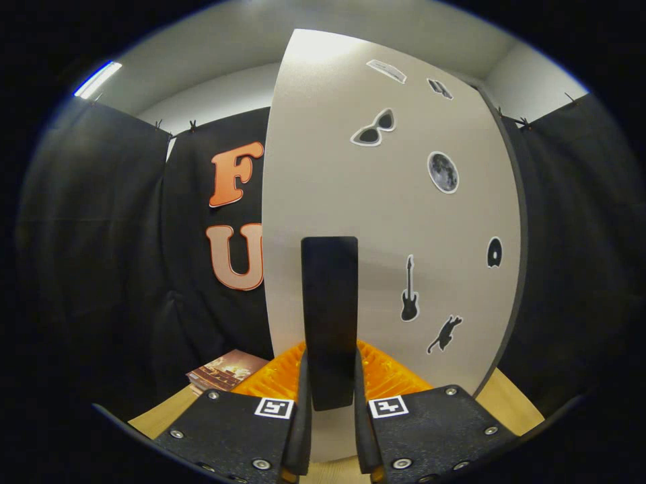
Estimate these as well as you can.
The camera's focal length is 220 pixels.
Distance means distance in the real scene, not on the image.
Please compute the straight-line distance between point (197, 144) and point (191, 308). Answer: 37 in
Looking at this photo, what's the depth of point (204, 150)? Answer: 35 in
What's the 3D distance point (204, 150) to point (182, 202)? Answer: 12 in
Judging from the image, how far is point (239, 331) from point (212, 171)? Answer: 33 in
